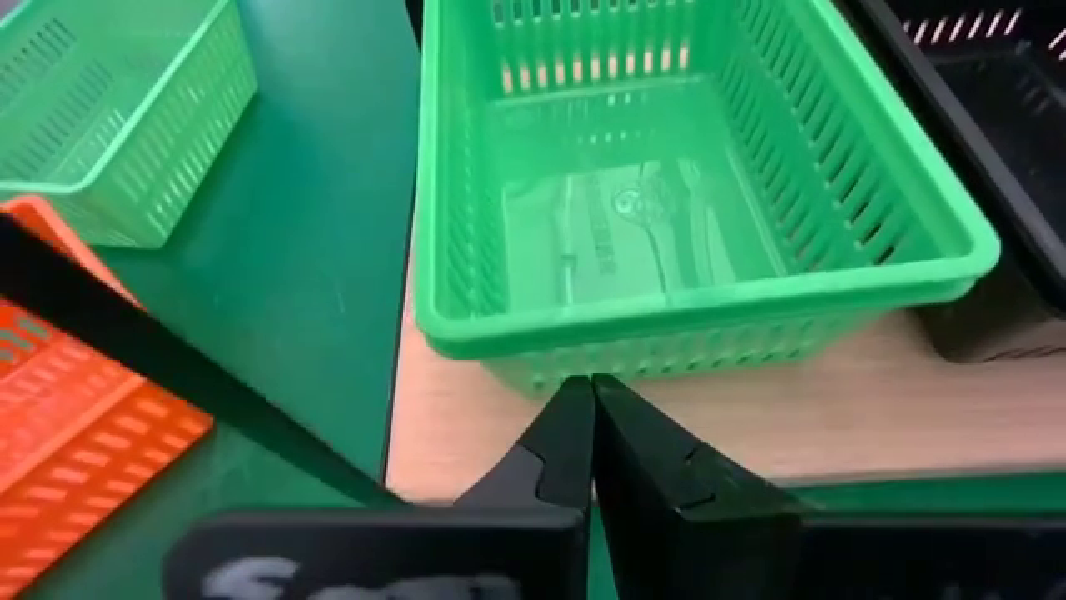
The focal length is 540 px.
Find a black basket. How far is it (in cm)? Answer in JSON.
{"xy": [971, 55], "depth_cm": 21.5}
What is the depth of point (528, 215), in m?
0.190
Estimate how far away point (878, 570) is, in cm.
3.6
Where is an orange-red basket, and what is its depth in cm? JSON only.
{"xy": [97, 427], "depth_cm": 16.0}
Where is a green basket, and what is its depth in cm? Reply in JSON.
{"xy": [693, 199], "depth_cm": 18.7}
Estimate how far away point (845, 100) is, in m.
0.134
